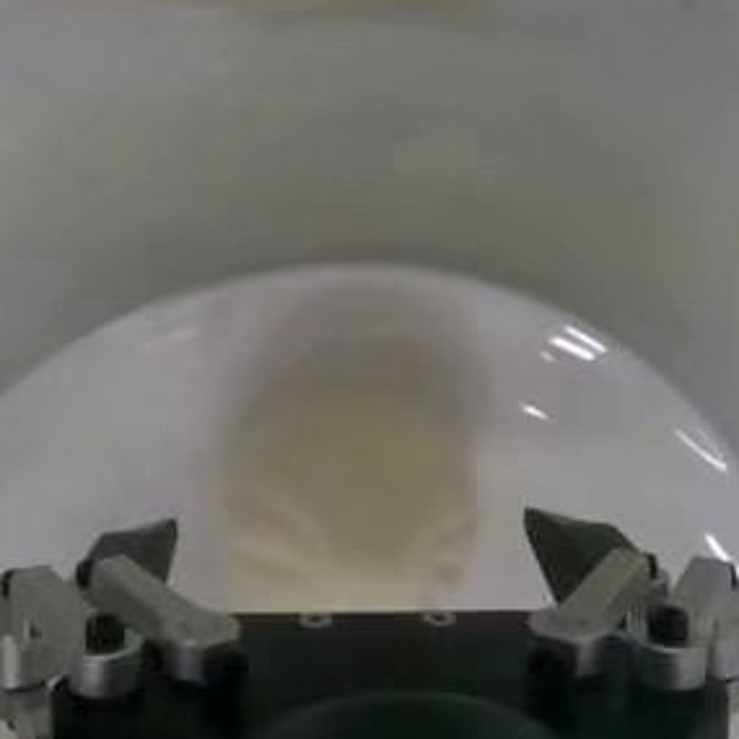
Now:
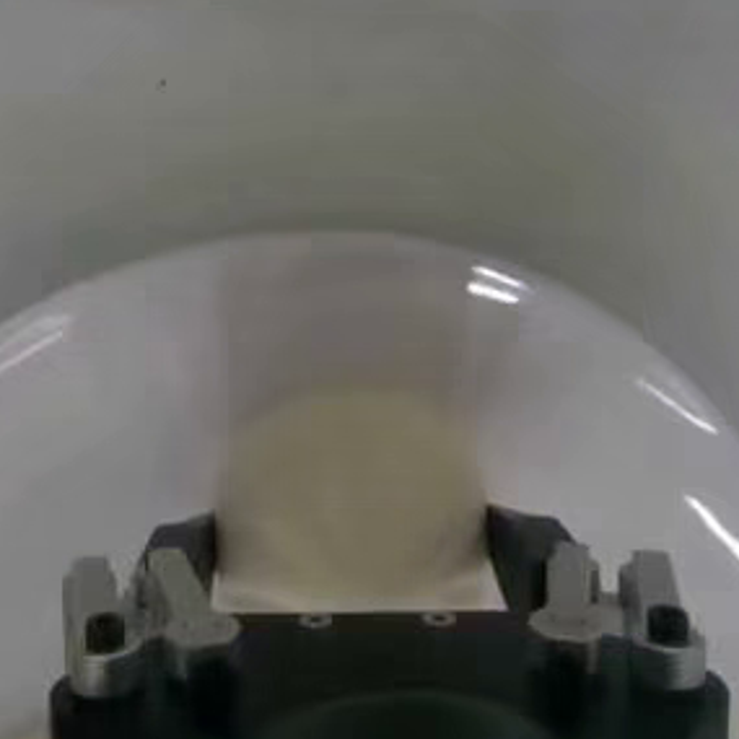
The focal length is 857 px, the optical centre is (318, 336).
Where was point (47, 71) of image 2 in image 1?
[143, 98]
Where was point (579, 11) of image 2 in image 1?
[627, 74]
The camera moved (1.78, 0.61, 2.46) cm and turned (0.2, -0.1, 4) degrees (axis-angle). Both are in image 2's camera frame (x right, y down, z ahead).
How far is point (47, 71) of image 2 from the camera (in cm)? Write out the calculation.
Same point in image 1: (143, 98)
Lens distortion: small
With the camera's turn undone = (143, 98) rotated by (-0.2, 0.1, -4) degrees = (129, 114)
Parallax in x = 129 − 47 = 82 px
Pixels from centre = 129 − 318 = -189 px
Depth = (focal length × move right − pixels from centre × move ahead) / parallax = (857 × 1.78 − (-189) × 2.46) / 82 = (1525.46 − (-464.94)) / 82 = 1990.4 / 82 = 24.3 cm
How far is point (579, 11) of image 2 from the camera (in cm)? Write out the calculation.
Same point in image 1: (627, 74)
Lens distortion: small
With the camera's turn undone = (627, 74) rotated by (-0.2, 0.1, -4) degrees = (609, 56)
Parallax in y = 56 − 11 = 45 px
Pixels from centre = 56 − 336 = -280 px
Depth = (focal length × move down − pixels from centre × move ahead) / parallax = (857 × 0.61 − (-280) × 2.46) / 45 = (522.77 − (-688.8)) / 45 = 1211.57 / 45 = 26.9 cm
